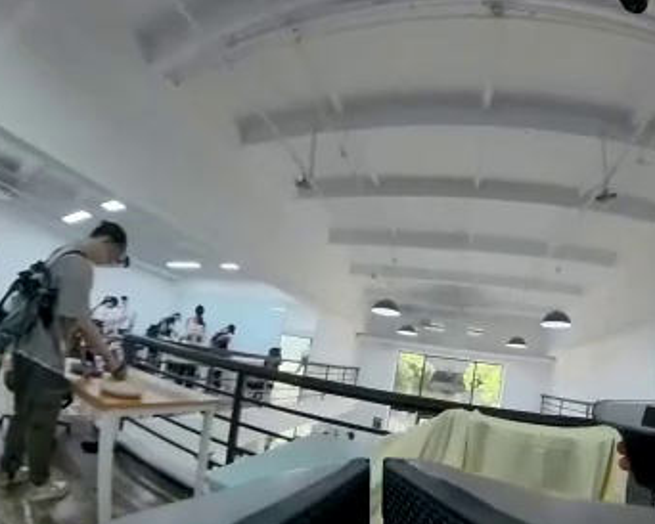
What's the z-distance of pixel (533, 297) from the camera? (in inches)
233
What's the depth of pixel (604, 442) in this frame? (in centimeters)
23
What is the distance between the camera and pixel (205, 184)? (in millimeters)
3587
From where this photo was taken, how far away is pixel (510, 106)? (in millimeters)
2472
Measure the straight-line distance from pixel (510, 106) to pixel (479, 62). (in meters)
0.60
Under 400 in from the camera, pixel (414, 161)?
Yep.
